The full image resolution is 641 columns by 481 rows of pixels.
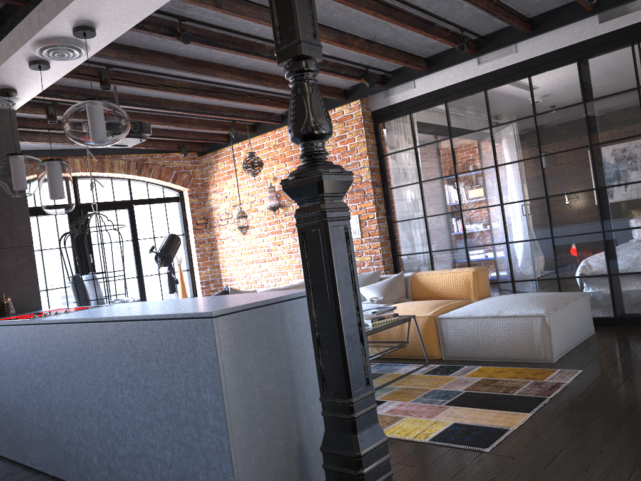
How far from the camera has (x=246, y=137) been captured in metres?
7.26

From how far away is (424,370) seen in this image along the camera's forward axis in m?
4.11

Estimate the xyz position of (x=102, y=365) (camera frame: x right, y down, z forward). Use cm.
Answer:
(-97, 54, 246)

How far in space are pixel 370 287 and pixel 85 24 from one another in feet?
11.1

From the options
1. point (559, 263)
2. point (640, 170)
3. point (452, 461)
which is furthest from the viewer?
point (559, 263)

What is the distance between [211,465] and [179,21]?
301cm

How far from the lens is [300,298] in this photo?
7.39ft

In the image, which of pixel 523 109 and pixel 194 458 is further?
pixel 523 109

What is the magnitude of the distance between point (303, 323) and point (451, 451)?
96 centimetres

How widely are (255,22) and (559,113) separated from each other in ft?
9.26

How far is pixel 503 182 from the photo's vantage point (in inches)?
209

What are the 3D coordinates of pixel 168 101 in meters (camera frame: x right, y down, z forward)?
(-1.54, -1.44, 5.63)

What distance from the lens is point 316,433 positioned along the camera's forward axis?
2.23 metres

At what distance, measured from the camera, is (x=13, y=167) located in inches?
147

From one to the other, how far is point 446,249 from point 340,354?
13.3 feet

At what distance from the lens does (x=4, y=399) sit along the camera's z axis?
10.9ft

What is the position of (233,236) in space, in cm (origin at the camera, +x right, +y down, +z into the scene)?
(-120, -11, 768)

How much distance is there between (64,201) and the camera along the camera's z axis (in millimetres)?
3437

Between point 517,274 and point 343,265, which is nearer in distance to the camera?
point 343,265

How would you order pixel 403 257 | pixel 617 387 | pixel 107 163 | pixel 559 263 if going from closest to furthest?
pixel 617 387
pixel 559 263
pixel 403 257
pixel 107 163

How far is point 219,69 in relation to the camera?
15.8 ft

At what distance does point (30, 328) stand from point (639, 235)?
453 centimetres

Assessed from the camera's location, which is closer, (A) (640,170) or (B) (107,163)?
(A) (640,170)
